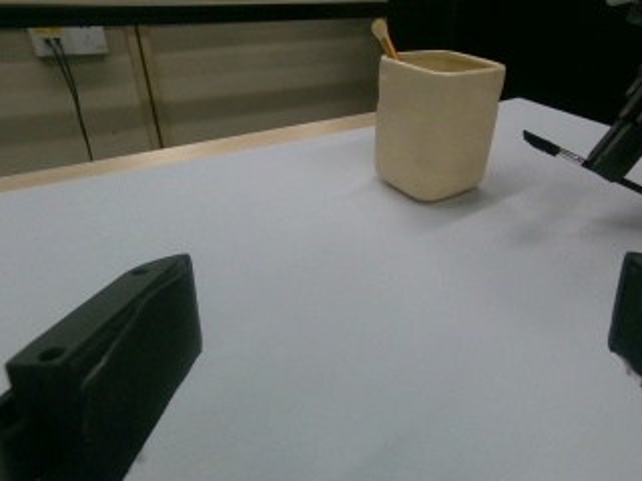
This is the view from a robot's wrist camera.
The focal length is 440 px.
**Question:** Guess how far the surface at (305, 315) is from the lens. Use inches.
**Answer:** 10.1 in

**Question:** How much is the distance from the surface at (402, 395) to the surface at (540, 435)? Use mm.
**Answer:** 64 mm

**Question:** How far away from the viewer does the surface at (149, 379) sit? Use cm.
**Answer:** 7.7 cm

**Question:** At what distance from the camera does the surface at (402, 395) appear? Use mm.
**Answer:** 207 mm

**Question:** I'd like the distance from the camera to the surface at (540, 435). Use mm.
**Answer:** 186 mm

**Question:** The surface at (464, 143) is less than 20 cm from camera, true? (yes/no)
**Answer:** No

